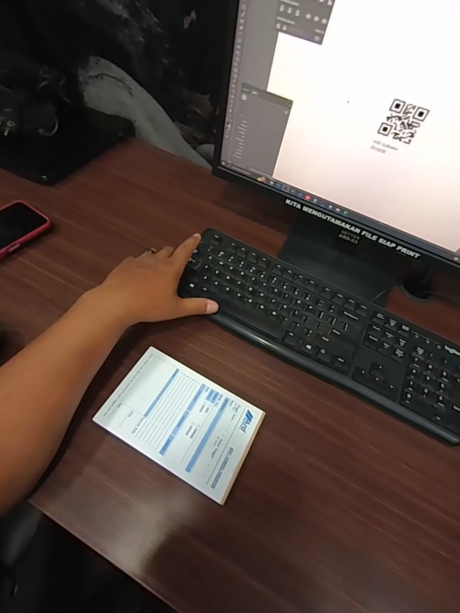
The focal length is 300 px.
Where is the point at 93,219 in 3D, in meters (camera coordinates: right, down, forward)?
(-0.229, -0.148, 0.502)

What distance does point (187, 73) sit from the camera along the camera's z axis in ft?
1.78

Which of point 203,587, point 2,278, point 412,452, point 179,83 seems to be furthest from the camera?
point 179,83

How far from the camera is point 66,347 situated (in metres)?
0.30

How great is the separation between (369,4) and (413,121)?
4.73 inches

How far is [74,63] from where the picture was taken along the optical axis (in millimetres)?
632

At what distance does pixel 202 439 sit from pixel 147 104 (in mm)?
658

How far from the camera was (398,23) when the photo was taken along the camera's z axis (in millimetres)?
288

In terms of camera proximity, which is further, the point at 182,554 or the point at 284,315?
the point at 284,315

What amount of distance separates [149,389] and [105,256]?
235 millimetres

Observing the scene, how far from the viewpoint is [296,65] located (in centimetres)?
34.8

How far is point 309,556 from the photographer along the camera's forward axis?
28.7 centimetres

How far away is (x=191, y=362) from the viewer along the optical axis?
385mm

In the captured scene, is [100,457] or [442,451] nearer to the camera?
[100,457]

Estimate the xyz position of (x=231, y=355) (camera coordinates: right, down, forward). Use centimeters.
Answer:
(0.1, 6.5, 39.9)

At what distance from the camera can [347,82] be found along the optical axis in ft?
1.11

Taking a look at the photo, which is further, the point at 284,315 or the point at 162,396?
the point at 284,315

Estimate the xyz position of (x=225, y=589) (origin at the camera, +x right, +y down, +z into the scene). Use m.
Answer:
(-0.004, 0.270, 0.283)

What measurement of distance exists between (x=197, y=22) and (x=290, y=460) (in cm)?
65.6

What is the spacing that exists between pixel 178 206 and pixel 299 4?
34.1 centimetres

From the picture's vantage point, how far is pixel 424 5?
0.27 meters

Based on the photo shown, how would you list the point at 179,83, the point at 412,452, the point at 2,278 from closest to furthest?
the point at 412,452 → the point at 2,278 → the point at 179,83

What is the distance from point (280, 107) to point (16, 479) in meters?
0.50
